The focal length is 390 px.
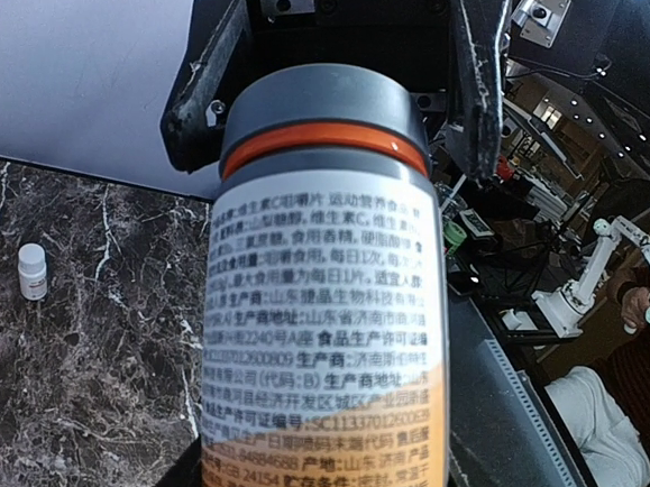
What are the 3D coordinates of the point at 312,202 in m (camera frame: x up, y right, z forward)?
(0.007, -0.002, 0.062)

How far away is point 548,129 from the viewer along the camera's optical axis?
2.001 feet

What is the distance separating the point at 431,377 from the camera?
63mm

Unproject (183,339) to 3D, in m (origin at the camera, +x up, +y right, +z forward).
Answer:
(-0.109, -0.160, 0.408)

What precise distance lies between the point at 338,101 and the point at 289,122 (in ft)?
0.033

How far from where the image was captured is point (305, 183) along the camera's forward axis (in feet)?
0.207

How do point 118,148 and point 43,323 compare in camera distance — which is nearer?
point 43,323

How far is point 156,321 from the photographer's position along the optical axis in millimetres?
406

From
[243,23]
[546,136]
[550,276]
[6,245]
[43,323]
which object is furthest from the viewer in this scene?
[550,276]

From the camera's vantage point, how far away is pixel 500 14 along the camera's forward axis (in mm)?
95

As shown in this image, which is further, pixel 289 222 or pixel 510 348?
pixel 510 348

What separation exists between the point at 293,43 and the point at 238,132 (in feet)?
0.287

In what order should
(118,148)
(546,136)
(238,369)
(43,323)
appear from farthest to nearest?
(546,136) → (118,148) → (43,323) → (238,369)

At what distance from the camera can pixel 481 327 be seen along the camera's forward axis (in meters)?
0.741

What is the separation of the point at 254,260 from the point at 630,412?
3.521 feet

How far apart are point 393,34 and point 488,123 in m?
0.079

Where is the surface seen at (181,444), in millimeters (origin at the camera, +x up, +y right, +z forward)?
(-192, -135, 315)

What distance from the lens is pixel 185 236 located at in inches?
21.09

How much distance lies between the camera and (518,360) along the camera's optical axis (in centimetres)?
71.4

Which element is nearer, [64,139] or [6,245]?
[6,245]

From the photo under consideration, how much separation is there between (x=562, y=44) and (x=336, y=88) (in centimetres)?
73.0

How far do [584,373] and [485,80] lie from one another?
108.6cm

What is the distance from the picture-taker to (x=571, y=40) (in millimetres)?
529
